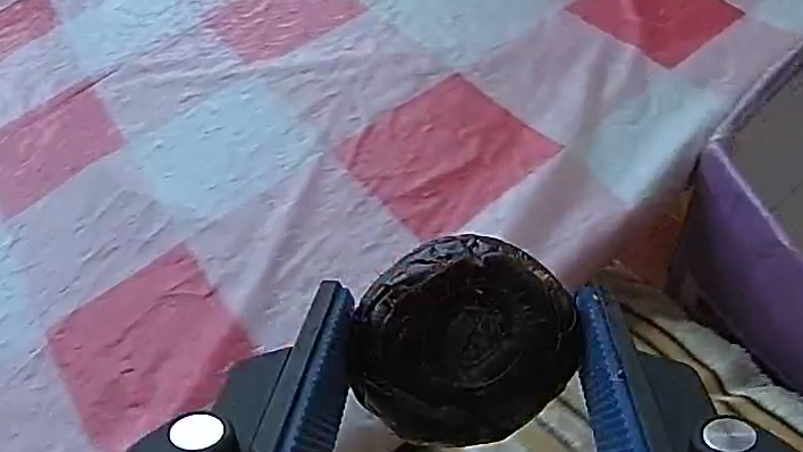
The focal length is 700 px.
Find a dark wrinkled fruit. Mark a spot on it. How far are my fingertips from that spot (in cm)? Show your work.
Where the fingertips would meet: at (468, 314), depth ≈ 13.1 cm
Dark wrinkled fruit: at (463, 340), depth ≈ 11.3 cm
Ahead = object depth − fingertip depth = 11.3 − 13.1 = -1.8 cm
Right of the fingertips ≈ -0.1 cm
Down from the fingertips ≈ 0.0 cm
Distance = √(ahead² + right² + down²) = √((-1.8)² + (-0.1)² + 0.0²) = 1.8 cm
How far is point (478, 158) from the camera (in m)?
0.225
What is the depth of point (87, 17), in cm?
30.1
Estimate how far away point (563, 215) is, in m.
0.206
